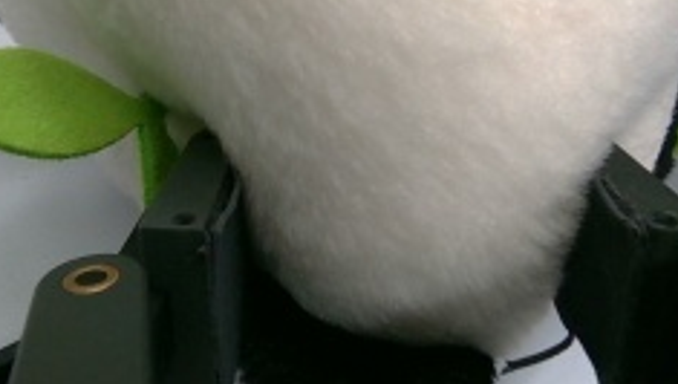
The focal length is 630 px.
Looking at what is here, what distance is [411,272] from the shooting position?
0.267ft

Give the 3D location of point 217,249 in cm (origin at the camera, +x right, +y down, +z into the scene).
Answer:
(-1.4, 0.6, 7.2)

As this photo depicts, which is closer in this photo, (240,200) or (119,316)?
(119,316)

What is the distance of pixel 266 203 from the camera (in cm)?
8.4

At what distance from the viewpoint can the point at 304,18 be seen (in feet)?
0.231

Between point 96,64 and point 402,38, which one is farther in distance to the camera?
point 96,64

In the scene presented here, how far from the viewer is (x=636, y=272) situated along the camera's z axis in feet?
0.230

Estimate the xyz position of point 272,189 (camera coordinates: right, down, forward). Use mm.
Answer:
(-9, -1, 83)

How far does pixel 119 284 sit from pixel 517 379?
0.392 ft

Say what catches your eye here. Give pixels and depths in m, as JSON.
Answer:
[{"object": "panda plush", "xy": [379, 36], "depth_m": 0.070}, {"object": "green felt leaf", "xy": [10, 99], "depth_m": 0.085}]

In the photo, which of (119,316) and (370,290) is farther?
(370,290)

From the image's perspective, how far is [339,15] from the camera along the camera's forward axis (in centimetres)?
6.9

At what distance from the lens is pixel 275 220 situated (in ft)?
0.279

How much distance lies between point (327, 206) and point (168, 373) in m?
0.027

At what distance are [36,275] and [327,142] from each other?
8.7 centimetres

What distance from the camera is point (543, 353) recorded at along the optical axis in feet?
0.543

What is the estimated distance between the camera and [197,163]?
84 millimetres

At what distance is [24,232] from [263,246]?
7.6 centimetres
